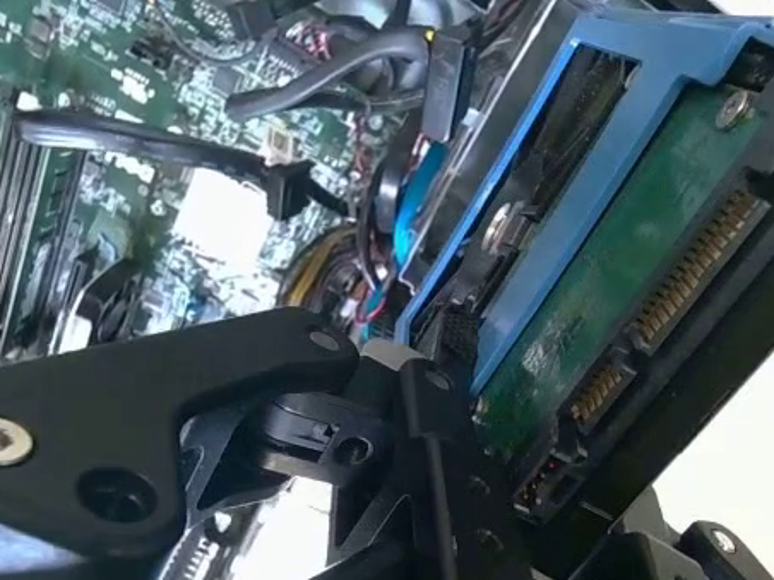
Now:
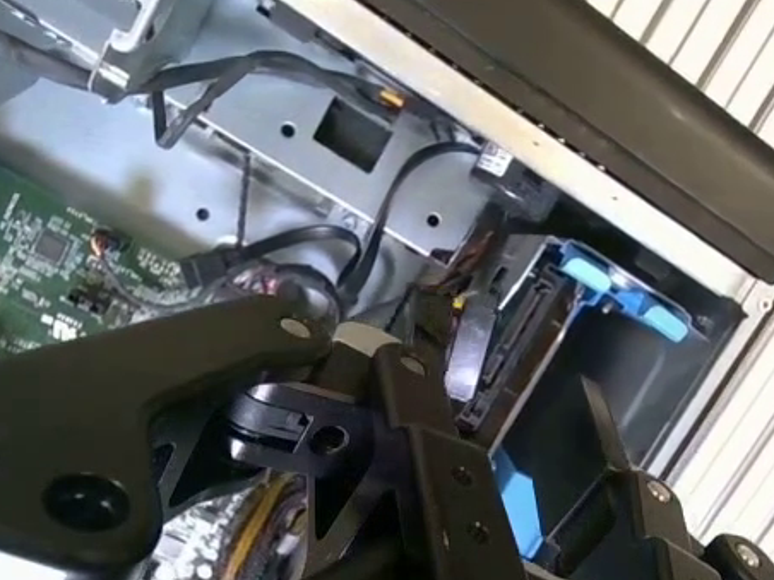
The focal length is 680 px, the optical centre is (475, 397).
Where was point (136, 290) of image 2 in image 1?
[194, 43]
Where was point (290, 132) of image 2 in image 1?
out of view
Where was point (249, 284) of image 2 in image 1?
[300, 39]
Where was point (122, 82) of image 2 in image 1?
out of view
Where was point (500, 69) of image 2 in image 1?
out of view
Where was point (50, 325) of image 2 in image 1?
[120, 81]
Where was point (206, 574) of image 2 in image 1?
hidden
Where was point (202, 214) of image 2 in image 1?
out of view
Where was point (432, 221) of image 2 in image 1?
out of view
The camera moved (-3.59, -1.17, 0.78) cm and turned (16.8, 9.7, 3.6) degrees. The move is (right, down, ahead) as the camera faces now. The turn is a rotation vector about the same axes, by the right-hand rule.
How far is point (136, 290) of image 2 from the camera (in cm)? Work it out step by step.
Same point in image 1: (194, 43)
Lens distortion: small
Without the rotation = (194, 43) rotated by (-16.8, -9.7, -3.6) degrees = (69, 270)
Disparity in x = 69 − 136 = -67 px
Pixels from centre = 69 − 475 = -406 px
Depth = (focal length × move right − pixels from centre × move ahead) ÷ disparity = (680 × (-3.59) − (-406) × 0.78) ÷ (-67) = (-2441.2 − (-316.68)) ÷ (-67) = -2124.52 ÷ (-67) = 31.7 cm
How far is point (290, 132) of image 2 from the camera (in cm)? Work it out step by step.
Same point in image 1: out of view, so can't triangulate
Estimated depth ≈ 24.3 cm
